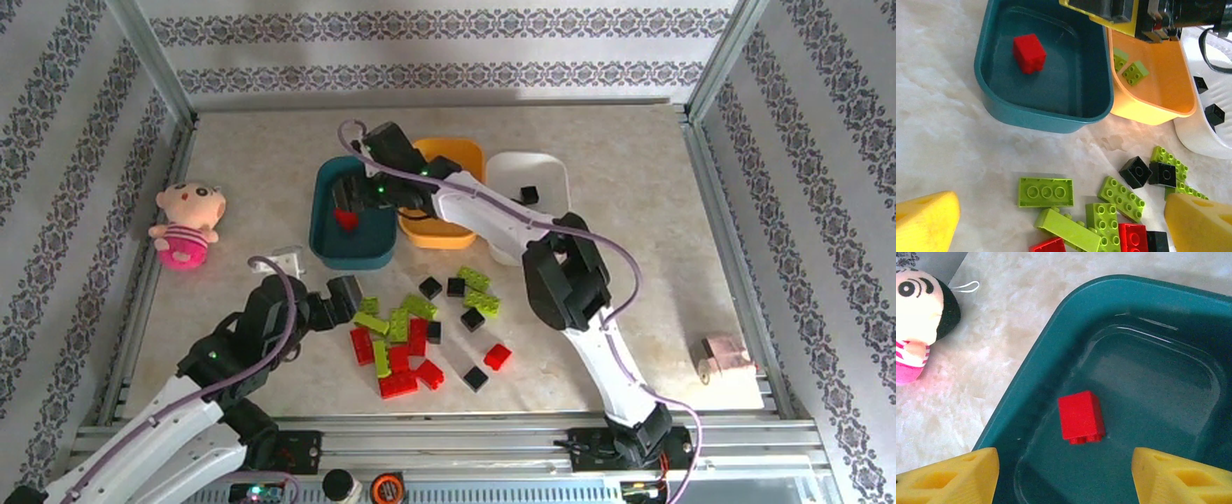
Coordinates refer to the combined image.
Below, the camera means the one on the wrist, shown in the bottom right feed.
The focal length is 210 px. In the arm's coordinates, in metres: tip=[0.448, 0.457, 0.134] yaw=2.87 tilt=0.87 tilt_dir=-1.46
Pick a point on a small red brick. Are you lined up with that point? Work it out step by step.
Small red brick: at (1081, 415)
Going straight down, the gripper lands at: (1113, 454)
Error right in the picture ~ -0.020 m
Error up in the picture ~ 0.033 m
Picture right, in the arm's axes = (cos(yaw), sin(yaw)) = (cos(2.87), sin(2.87)) = (-0.963, 0.268)
Picture up, in the arm's axes = (-sin(yaw), cos(yaw)) = (-0.268, -0.963)
Move = error right * picture right + error up * picture up = -0.020 * (-0.963, 0.268) + 0.033 * (-0.268, -0.963) = (0.010, -0.037) m
New position = tip + move = (0.448, 0.457) + (0.010, -0.037) = (0.458, 0.420) m
Length of the move = sqrt(0.010**2 + (-0.037)**2) = 0.038 m
Lined up (within 0.02 m)? 0.038 >= 0.02, so no
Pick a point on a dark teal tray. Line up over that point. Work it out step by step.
Dark teal tray: at (1027, 383)
Going straight down, the gripper lands at: (1113, 454)
Error right in the picture ~ -0.063 m
Error up in the picture ~ 0.062 m
Picture right, in the arm's axes = (cos(yaw), sin(yaw)) = (cos(2.87), sin(2.87)) = (-0.963, 0.268)
Picture up, in the arm's axes = (-sin(yaw), cos(yaw)) = (-0.268, -0.963)
Move = error right * picture right + error up * picture up = -0.063 * (-0.963, 0.268) + 0.062 * (-0.268, -0.963) = (0.044, -0.077) m
New position = tip + move = (0.448, 0.457) + (0.044, -0.077) = (0.492, 0.380) m
Length of the move = sqrt(0.044**2 + (-0.077)**2) = 0.089 m
Lined up already (within 0.02 m)? 0.089 >= 0.02, so no
